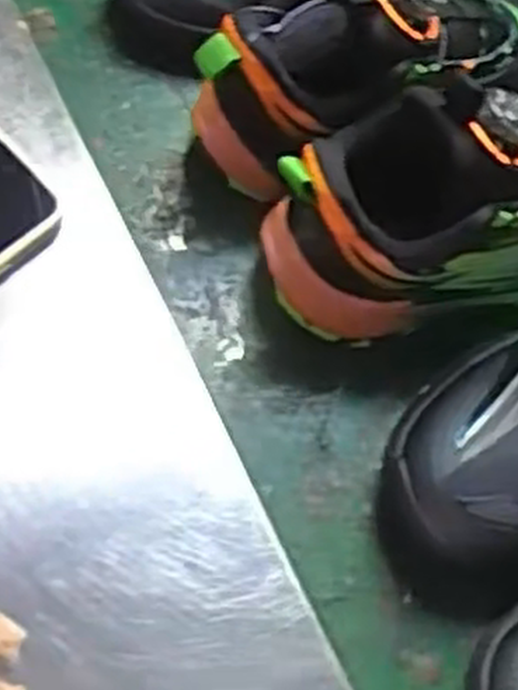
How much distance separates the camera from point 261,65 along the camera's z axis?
0.45 m

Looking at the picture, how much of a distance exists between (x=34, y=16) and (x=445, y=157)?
27.4cm

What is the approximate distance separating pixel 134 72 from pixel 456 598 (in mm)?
325

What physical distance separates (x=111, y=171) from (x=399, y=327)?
0.581 ft

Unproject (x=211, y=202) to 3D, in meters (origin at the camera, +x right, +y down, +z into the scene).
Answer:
(-0.026, -0.078, 0.541)

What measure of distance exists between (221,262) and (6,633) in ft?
0.68

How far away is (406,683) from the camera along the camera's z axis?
46.4 cm

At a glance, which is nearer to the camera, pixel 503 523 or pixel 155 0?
pixel 503 523

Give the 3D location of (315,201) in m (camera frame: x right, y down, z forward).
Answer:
(0.024, -0.062, 0.422)

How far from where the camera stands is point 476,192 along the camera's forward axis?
0.43 metres

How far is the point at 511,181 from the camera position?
436mm

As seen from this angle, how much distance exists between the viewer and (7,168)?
72.1cm

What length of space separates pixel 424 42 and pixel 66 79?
21.1 cm

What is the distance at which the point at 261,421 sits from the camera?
0.50m

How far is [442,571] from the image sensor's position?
1.557ft

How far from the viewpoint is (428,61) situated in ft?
1.52

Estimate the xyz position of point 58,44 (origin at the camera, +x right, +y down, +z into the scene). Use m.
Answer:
(-0.117, -0.175, 0.562)

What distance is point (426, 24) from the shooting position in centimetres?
45.6

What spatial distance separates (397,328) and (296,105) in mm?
122
